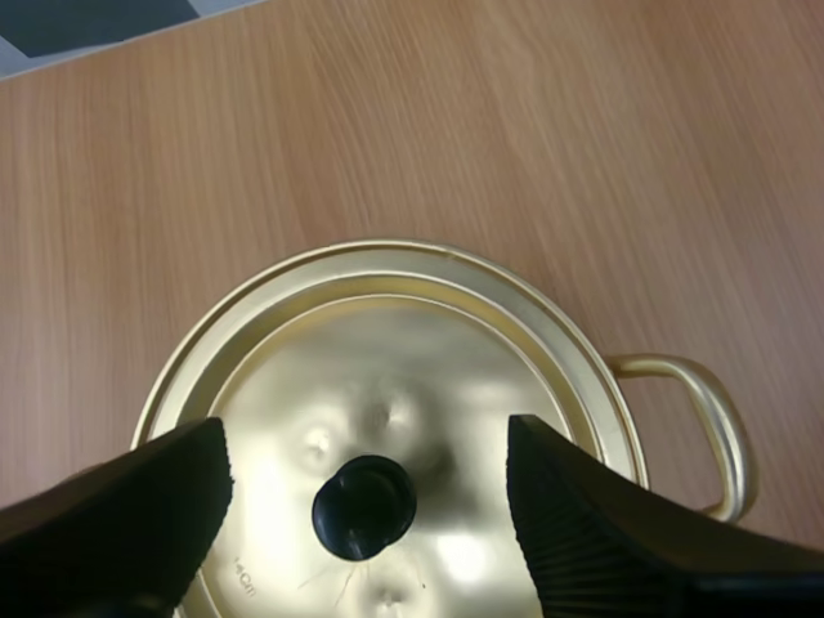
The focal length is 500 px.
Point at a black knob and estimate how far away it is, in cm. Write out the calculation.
Pixel: (363, 506)
Edges: (325, 548), (403, 469)
Apparent span = √((403 - 325)² + (548 - 469)²) = 111 px
Real span ≈ 3.2 cm
Depth = focal length · real span / apparent span = 500 · 3.2 / 111 = 14.4 cm
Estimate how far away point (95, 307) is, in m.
0.274
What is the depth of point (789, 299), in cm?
22.5
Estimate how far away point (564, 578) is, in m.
0.082
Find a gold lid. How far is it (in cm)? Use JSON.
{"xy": [388, 367], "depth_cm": 18.0}
